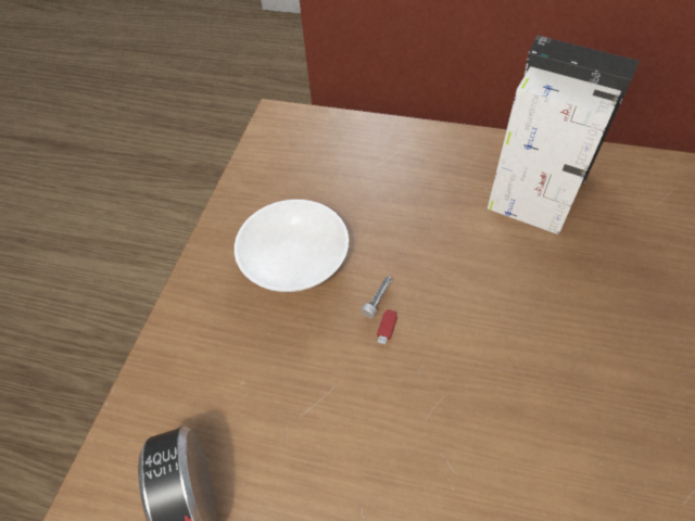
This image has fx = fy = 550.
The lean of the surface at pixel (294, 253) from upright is 90°.
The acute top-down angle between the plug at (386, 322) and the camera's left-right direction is 72°.
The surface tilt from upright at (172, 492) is 69°.
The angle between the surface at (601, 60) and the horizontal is 17°.
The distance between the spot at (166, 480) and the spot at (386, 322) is 9.6 inches.
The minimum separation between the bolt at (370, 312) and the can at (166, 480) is 7.5 inches.
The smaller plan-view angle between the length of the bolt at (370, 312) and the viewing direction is 33°.
